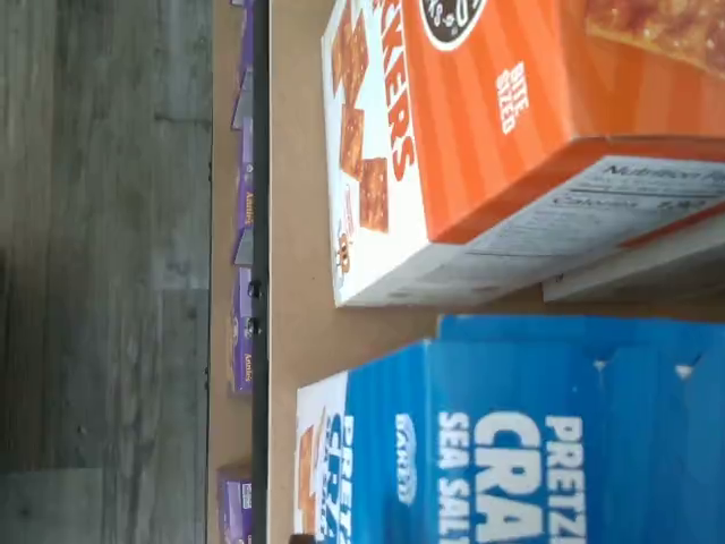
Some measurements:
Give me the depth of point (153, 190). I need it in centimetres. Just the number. 102
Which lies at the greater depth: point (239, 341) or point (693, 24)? point (239, 341)
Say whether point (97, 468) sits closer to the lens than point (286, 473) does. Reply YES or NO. NO.
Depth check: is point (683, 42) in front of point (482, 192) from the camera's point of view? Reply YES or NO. YES.
